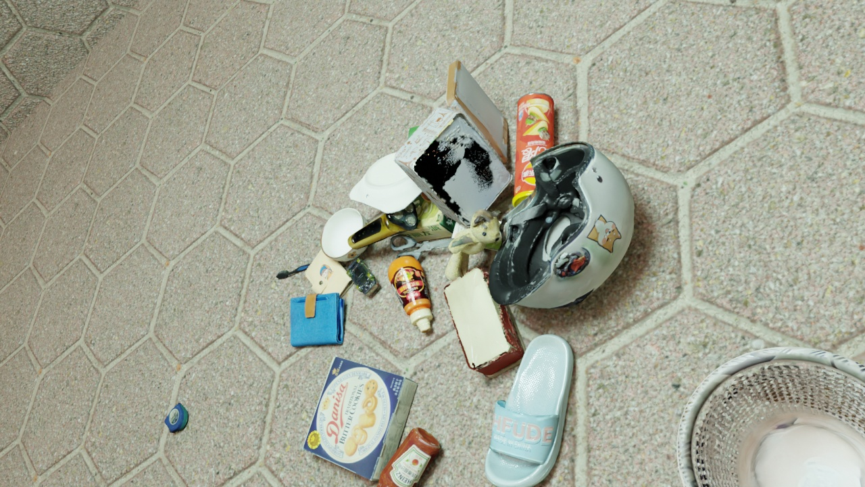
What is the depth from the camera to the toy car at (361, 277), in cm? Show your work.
Opposite edges: (351, 261), (374, 293)
True size parallel to the image plane ≈ 7.9 cm
Size in the image = sqrt((374 - 351)^2 + (293 - 261)^2) = 39 px
Focal length ≈ 620 px
Distance from the camera = focal length * true size / size in the image = 620 * 7.9 / 39 = 125.6 cm
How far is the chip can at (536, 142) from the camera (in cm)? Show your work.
Opposite edges: (534, 93), (528, 196)
True size parallel to the image plane ≈ 18.6 cm
Size in the image = sqrt((534 - 528)^2 + (196 - 93)^2) = 103 px
Distance from the camera = focal length * true size / size in the image = 620 * 18.6 / 103 = 112.0 cm
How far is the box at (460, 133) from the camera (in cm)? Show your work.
Opposite edges: (457, 61), (467, 225)
True size parallel to the image plane ≈ 29.2 cm
Size in the image = sqrt((467 - 457)^2 + (225 - 61)^2) = 164 px
Distance from the camera = focal length * true size / size in the image = 620 * 29.2 / 164 = 110.4 cm
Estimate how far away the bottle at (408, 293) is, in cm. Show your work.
Opposite edges: (396, 258), (431, 328)
True size parallel to the image plane ≈ 14.5 cm
Size in the image = sqrt((431 - 396)^2 + (328 - 258)^2) = 78 px
Distance from the camera = focal length * true size / size in the image = 620 * 14.5 / 78 = 115.3 cm
